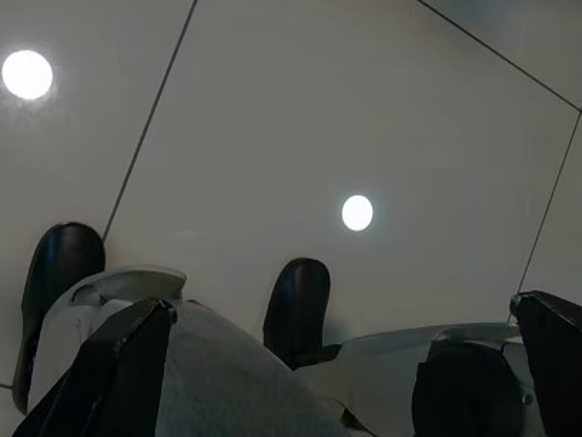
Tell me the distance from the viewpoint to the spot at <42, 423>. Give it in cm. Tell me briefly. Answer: Seen from the camera, the spot at <42, 423> lies at a depth of 7.6 cm.
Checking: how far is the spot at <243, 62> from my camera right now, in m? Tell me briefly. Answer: From the lens, the spot at <243, 62> is about 0.652 m away.
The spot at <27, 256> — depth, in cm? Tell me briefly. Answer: From the viewpoint of this photo, the spot at <27, 256> is 57.1 cm away.
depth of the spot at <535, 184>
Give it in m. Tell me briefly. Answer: The spot at <535, 184> has a depth from the camera of 0.845 m.
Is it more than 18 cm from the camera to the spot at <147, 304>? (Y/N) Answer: N
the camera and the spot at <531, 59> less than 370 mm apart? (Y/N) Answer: N
